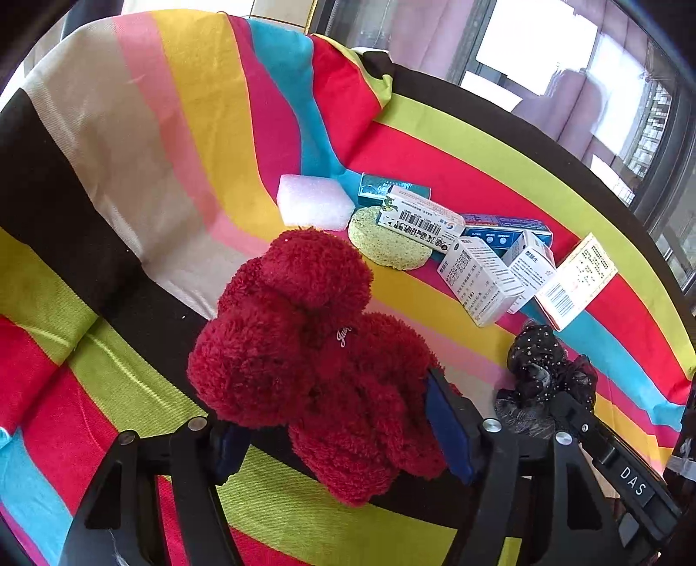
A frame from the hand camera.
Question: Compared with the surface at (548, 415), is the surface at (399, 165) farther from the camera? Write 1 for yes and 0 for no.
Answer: 1

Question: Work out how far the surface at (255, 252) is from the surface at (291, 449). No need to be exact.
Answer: ~0.15 m.

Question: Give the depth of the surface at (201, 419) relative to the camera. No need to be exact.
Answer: ~0.08 m.

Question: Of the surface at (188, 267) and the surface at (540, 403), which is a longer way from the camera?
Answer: The surface at (188, 267).

